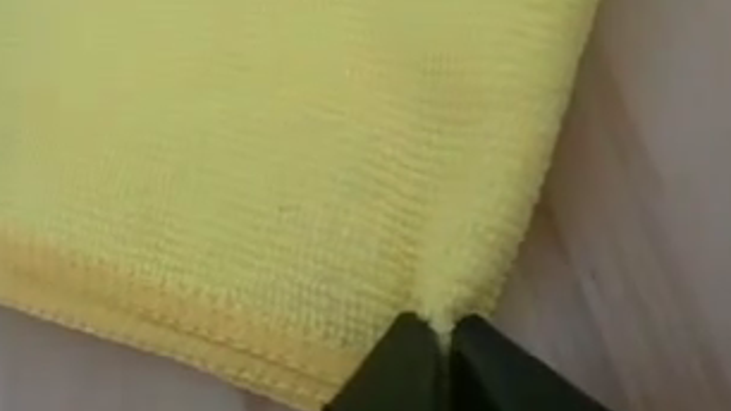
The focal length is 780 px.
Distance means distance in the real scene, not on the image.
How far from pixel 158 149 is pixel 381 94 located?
4.0cm

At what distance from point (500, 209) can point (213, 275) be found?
4.6 cm

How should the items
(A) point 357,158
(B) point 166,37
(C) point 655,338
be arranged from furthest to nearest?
(B) point 166,37 → (A) point 357,158 → (C) point 655,338

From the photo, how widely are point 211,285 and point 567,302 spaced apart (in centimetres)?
5.4

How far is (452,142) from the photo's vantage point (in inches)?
4.57

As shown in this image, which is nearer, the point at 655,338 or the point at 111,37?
the point at 655,338

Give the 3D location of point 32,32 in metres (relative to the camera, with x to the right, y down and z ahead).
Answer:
(-0.065, -0.034, 0.152)

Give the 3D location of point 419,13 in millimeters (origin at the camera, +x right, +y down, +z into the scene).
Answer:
(9, -31, 125)

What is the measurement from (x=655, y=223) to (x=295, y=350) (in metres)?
0.054

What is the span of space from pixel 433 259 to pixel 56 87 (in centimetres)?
8.2

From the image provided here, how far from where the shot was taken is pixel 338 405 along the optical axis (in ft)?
0.252

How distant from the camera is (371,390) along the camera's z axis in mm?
80

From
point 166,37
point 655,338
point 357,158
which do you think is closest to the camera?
point 655,338

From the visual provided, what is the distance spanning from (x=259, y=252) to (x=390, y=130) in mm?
28

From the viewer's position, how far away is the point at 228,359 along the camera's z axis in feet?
0.387

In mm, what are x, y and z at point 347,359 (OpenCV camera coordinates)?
(-3, 22, 112)

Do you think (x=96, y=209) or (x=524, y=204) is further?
(x=96, y=209)

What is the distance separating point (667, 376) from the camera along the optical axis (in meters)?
0.097

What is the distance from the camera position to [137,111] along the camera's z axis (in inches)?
5.44

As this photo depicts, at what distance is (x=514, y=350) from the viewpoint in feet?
0.298

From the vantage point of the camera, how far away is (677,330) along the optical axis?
0.098 meters

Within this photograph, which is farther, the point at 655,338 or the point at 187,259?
the point at 187,259

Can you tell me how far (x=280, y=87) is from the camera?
0.426ft
